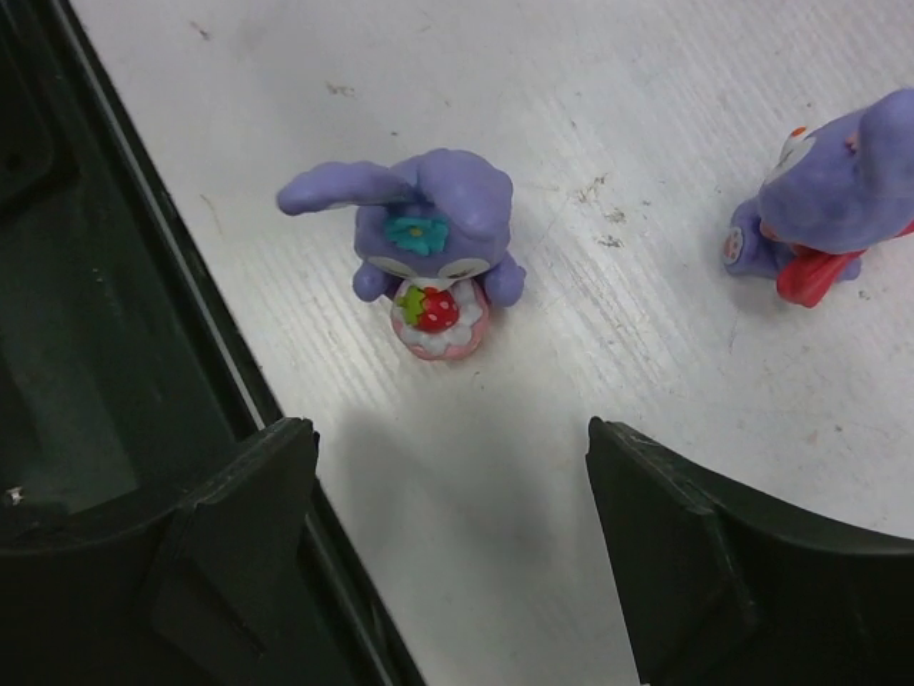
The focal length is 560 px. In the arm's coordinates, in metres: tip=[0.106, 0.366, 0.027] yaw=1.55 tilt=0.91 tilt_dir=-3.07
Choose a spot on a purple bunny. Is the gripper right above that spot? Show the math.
Purple bunny: at (836, 196)
Going straight down, the gripper lands at: (452, 405)
Offset right in the picture: about 0.084 m
Offset up in the picture: about 0.048 m
Picture right, in the arm's axes = (cos(yaw), sin(yaw)) = (cos(1.55), sin(1.55)) = (0.021, 1.000)
Picture up, in the arm's axes = (-sin(yaw), cos(yaw)) = (-1.000, 0.021)
Move = offset right * picture right + offset up * picture up = 0.084 * (0.021, 1.000) + 0.048 * (-1.000, 0.021) = (-0.046, 0.085) m
Target = tip + move = (0.106, 0.366) + (-0.046, 0.085) = (0.060, 0.451) m
Distance to move = sqrt((-0.046)^2 + 0.085^2) = 0.097 m
Lined up (within 0.02 m)? 0.097 >= 0.02, so no
